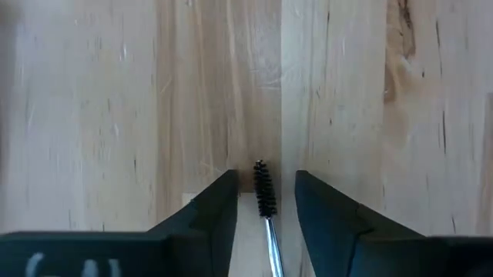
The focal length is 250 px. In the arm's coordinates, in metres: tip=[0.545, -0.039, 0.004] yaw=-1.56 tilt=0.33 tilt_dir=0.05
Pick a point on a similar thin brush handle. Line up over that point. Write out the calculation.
Similar thin brush handle: at (274, 254)
Where the gripper would land: (271, 184)
Gap right in the picture ≈ 0.000 m
Gap up in the picture ≈ -0.025 m
Picture right, in the arm's axes = (cos(yaw), sin(yaw)) = (cos(-1.56), sin(-1.56)) = (0.011, -1.000)
Picture up, in the arm's axes = (-sin(yaw), cos(yaw)) = (1.000, 0.011)
Move = gap right * picture right + gap up * picture up = 0.000 * (0.011, -1.000) + (-0.025) * (1.000, 0.011) = (-0.025, 0.000) m
New position = tip + move = (0.545, -0.039) + (-0.025, 0.000) = (0.520, -0.039) m
Distance to move = sqrt((-0.025)^2 + 0.000^2) = 0.025 m
Already lined up (within 0.02 m)? 0.025 >= 0.02, so no
